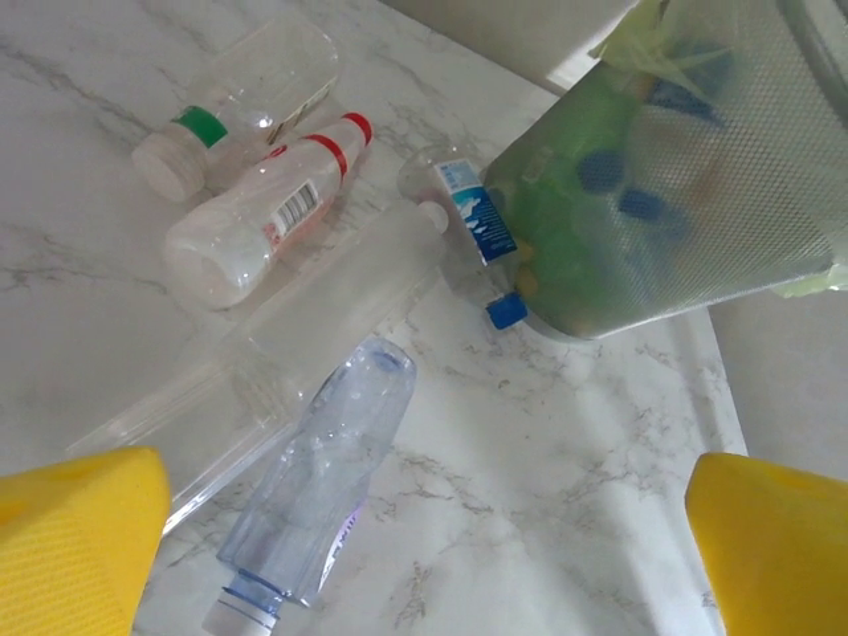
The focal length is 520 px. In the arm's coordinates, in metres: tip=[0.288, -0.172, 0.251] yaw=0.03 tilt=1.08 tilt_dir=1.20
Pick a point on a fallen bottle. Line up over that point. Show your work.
Fallen bottle: pixel (467, 213)
Spot straight below the gripper: (163, 520)
Gap right in the image ≈ 0.171 m
Gap up in the image ≈ 0.238 m
Image right, in the arm's axes = (cos(yaw), sin(yaw)) = (cos(0.03), sin(0.03)) = (1.000, 0.030)
Image up, in the arm's axes = (-sin(yaw), cos(yaw)) = (-0.030, 1.000)
Move = gap right × image right + gap up × image up = 0.171 × (1.000, 0.030) + 0.238 × (-0.030, 1.000) = (0.164, 0.243) m
Goal = tip + move = (0.288, -0.172) + (0.164, 0.243) = (0.452, 0.071) m
Distance to move = √(0.164² + 0.243²) = 0.293 m
Already lined up (within 0.02 m)? 0.293 ≥ 0.02, so no
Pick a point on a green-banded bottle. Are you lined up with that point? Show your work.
Green-banded bottle: pixel (239, 101)
Spot straight below the gripper: (163, 520)
Gap right in the image ≈ -0.016 m, ignoring height (the point only appears right of the landing spot because of the viewpoint)
Gap up in the image ≈ 0.249 m
Image right, in the arm's axes = (cos(yaw), sin(yaw)) = (cos(0.03), sin(0.03)) = (1.000, 0.030)
Image up, in the arm's axes = (-sin(yaw), cos(yaw)) = (-0.030, 1.000)
Move = gap right × image right + gap up × image up = -0.016 × (1.000, 0.030) + 0.249 × (-0.030, 1.000) = (-0.023, 0.249) m
Goal = tip + move = (0.288, -0.172) + (-0.023, 0.249) = (0.265, 0.077) m
Distance to move = √((-0.023)² + 0.249²) = 0.250 m
Lined up (within 0.02 m)? 0.250 ≥ 0.02, so no
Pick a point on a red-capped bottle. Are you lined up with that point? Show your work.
Red-capped bottle: pixel (260, 224)
Spot straight below the gripper: (163, 520)
Gap right in the image ≈ 0.009 m
Gap up in the image ≈ 0.158 m
Image right, in the arm's axes = (cos(yaw), sin(yaw)) = (cos(0.03), sin(0.03)) = (1.000, 0.030)
Image up, in the arm's axes = (-sin(yaw), cos(yaw)) = (-0.030, 1.000)
Move = gap right × image right + gap up × image up = 0.009 × (1.000, 0.030) + 0.158 × (-0.030, 1.000) = (0.004, 0.158) m
Goal = tip + move = (0.288, -0.172) + (0.004, 0.158) = (0.292, -0.014) m
Distance to move = √(0.004² + 0.158²) = 0.158 m
Lined up (within 0.02 m)? 0.158 ≥ 0.02, so no
